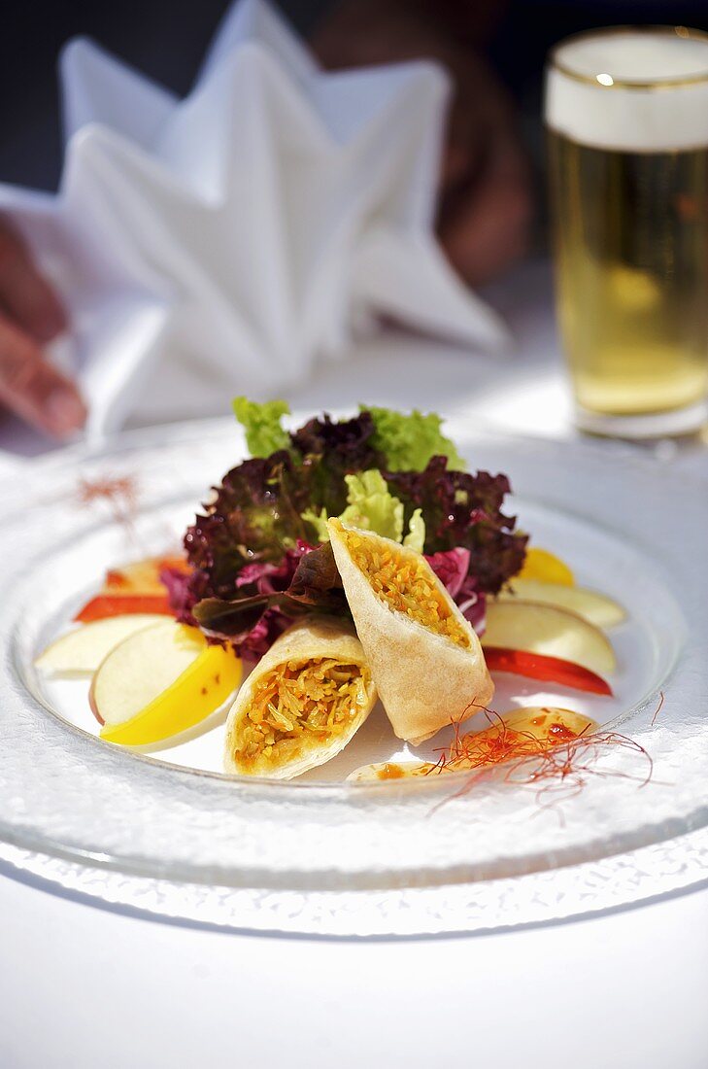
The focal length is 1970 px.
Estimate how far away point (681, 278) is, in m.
0.92
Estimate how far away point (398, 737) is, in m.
0.67
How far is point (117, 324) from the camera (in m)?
0.99
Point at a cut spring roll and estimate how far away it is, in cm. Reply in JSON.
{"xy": [409, 635], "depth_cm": 66.1}
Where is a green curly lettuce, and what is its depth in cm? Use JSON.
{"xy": [373, 511], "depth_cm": 71.1}
